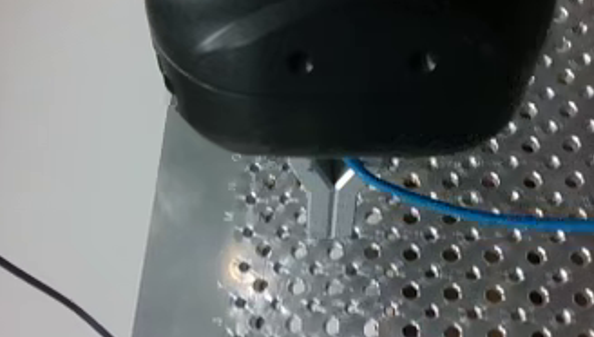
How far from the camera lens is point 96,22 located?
0.399 m

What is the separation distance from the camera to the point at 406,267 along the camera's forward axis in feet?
0.934

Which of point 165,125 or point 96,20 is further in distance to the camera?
point 96,20

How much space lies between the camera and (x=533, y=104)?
0.301 metres

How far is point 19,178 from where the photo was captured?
362 mm

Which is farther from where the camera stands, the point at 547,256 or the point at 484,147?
the point at 484,147

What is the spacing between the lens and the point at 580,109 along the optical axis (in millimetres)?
294

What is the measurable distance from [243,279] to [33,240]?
0.143 meters

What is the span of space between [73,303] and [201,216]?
92mm

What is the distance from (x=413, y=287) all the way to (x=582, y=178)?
0.330ft

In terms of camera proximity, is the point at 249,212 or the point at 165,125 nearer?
the point at 249,212

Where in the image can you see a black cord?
(9, 269)

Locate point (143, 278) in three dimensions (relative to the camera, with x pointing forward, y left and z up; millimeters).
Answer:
(315, 88, -63)

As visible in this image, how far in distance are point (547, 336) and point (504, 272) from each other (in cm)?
3.4

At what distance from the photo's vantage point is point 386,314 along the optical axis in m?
0.279

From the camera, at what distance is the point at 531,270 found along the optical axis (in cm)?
27.1

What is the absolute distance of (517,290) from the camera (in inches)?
10.62

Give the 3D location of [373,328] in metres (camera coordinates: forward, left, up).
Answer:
(0.279, -0.039, -0.082)
